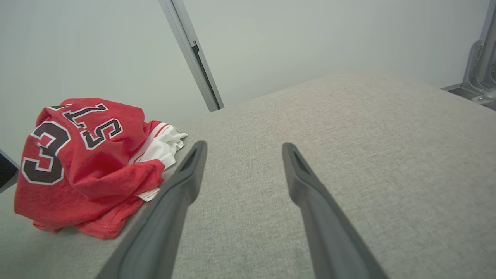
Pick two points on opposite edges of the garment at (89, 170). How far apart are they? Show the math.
Physical size ≈ 17.9 cm
Opposite edges: (59, 230), (124, 104)
Size in the image = √((124 − 59)² + (230 − 104)²) = 142 px
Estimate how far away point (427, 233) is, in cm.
13.6
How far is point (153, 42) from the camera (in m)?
0.623
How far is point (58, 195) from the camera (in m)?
0.214
